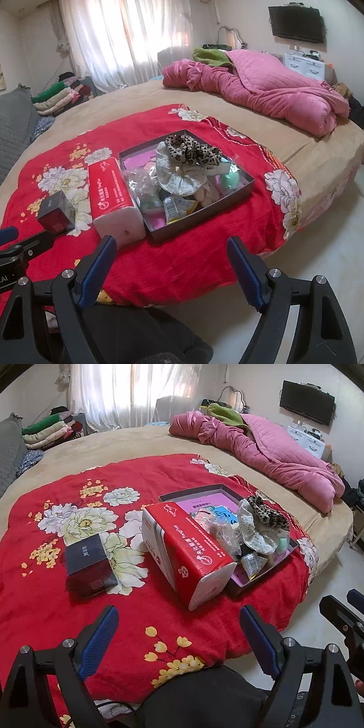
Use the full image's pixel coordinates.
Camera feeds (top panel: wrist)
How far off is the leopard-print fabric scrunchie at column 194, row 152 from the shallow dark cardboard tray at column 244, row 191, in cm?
12.9cm
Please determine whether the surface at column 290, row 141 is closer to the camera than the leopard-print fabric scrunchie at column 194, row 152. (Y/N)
N
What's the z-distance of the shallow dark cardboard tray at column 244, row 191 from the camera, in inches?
12.8in
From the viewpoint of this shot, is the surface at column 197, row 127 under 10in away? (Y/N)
N
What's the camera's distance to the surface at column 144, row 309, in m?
0.241m
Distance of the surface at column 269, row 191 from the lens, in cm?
34.3cm
